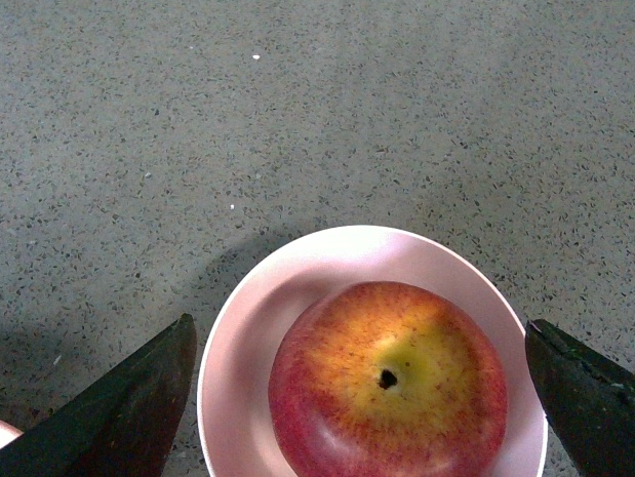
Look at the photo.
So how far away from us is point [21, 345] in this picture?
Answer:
17.4cm
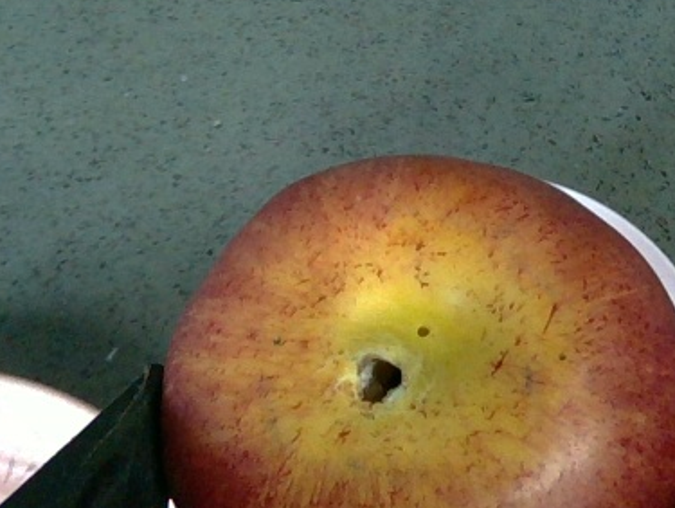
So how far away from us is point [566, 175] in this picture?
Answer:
28.4cm
